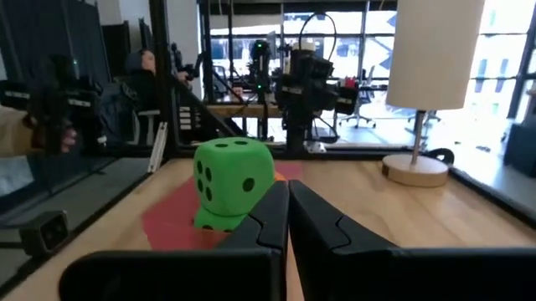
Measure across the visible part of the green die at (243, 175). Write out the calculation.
Actual size: about 9.9 cm
Edges: (195, 179), (274, 173)
Size in pixels = sqrt((274 - 195)^2 + (179 - 173)^2) = 79 px
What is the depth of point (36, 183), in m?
2.466
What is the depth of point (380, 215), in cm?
48.2
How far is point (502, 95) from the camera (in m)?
3.740
